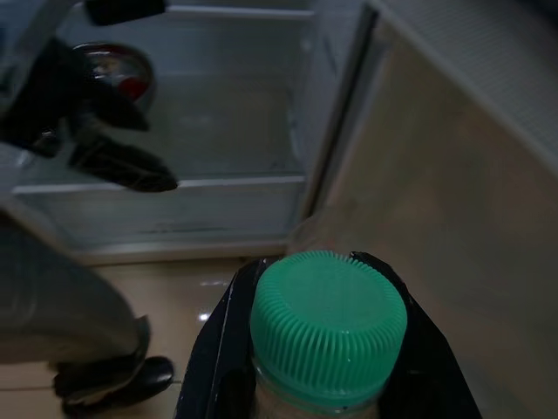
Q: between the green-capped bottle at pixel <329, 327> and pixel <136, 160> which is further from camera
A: Pixel <136, 160>.
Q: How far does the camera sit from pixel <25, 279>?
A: Approx. 25.4cm.
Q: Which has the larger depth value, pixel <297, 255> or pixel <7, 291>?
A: Pixel <7, 291>.
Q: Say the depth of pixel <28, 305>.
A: Approx. 25.7cm.
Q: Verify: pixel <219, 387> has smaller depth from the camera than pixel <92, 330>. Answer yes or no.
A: Yes.
